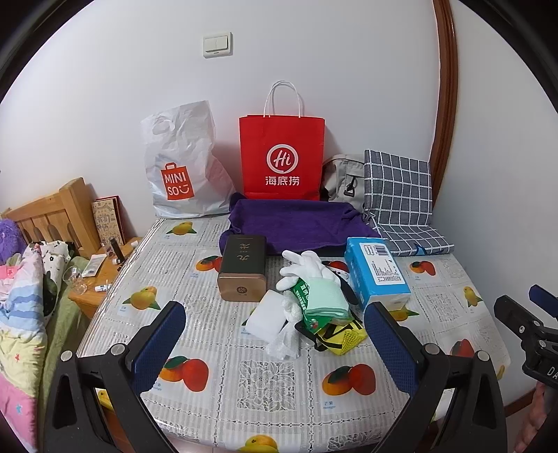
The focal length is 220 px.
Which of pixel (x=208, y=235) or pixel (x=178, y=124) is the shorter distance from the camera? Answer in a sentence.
Depth-wise, of pixel (x=208, y=235) and pixel (x=178, y=124), the nearer is pixel (x=178, y=124).
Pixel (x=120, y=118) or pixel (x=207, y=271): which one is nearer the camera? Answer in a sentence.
In the depth comparison of pixel (x=120, y=118) and pixel (x=207, y=271), the closer one is pixel (x=207, y=271).
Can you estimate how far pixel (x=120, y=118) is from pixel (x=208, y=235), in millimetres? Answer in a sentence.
Pixel (x=208, y=235) and pixel (x=120, y=118) are 574 millimeters apart.
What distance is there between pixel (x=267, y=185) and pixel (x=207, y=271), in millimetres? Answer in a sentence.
The real-world distance between pixel (x=267, y=185) and pixel (x=207, y=271) is approximately 306 millimeters.
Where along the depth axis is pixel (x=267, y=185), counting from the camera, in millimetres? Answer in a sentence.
Pixel (x=267, y=185) appears at a camera distance of 600 millimeters.
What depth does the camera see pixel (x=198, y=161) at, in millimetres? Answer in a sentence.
The depth of pixel (x=198, y=161) is 471 millimeters.
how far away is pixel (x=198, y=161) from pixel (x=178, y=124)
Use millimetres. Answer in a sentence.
The distance from pixel (x=178, y=124) to pixel (x=198, y=161) is 106 millimeters.
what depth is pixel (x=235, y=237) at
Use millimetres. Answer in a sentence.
The range from the camera to pixel (x=235, y=237) is 420 millimeters.
